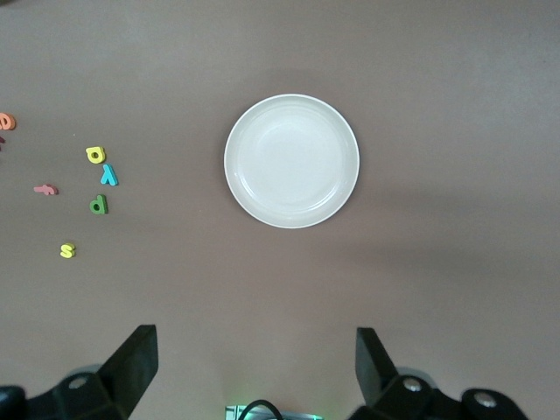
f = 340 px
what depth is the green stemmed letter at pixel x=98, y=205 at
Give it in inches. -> 21.8 in
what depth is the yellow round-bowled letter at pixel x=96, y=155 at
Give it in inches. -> 21.1 in
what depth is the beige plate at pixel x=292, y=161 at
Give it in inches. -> 20.4 in
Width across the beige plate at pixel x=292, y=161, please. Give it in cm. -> 20.0 cm
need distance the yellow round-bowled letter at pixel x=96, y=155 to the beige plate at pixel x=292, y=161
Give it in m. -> 0.313 m
